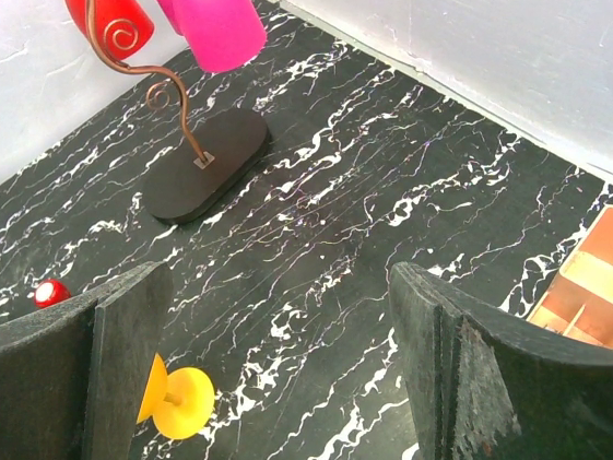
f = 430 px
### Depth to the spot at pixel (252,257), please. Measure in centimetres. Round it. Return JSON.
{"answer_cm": 55}

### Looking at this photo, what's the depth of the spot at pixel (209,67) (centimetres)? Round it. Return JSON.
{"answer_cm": 46}

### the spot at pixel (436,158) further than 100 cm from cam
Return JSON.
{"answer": false}

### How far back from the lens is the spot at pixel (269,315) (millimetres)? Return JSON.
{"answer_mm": 503}

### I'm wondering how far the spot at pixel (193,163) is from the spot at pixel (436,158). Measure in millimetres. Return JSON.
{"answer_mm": 343}

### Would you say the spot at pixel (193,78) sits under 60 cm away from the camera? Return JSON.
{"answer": false}

